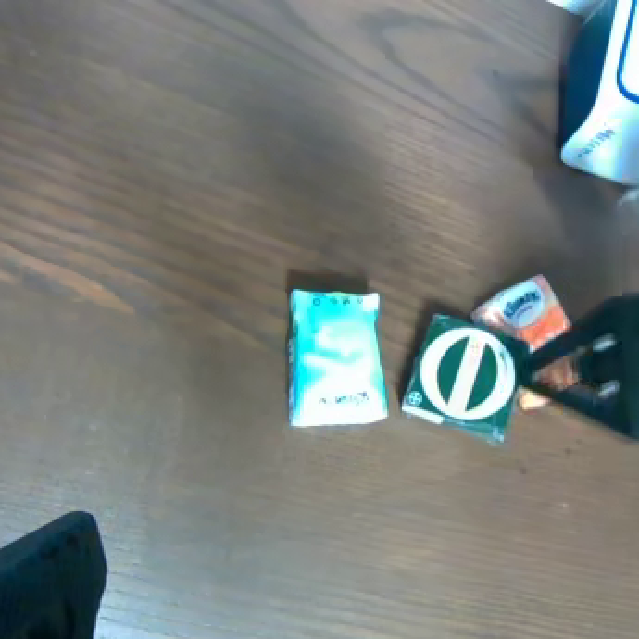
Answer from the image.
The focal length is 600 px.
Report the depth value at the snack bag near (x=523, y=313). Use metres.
0.391 m

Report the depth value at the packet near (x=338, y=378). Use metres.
0.333 m

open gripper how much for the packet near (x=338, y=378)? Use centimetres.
4.9 cm

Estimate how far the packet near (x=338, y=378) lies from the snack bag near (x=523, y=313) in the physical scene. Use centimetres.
13.4 cm

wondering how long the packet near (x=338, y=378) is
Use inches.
2.9 in

